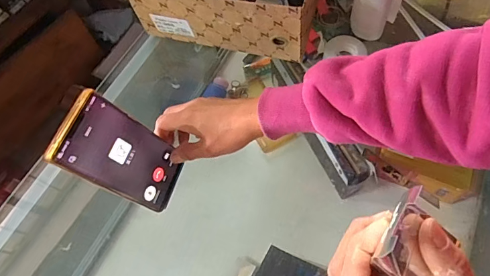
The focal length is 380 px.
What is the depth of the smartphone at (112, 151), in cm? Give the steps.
Edges: (62, 122), (178, 180)
True size parallel to the image plane ≈ 13.5 cm
Size in pixels = √((178 − 62)² + (180 − 122)²) = 130 px
Distance = focal length × true size / size in pixels = 380 × 13.5 / 130 = 39.5 cm
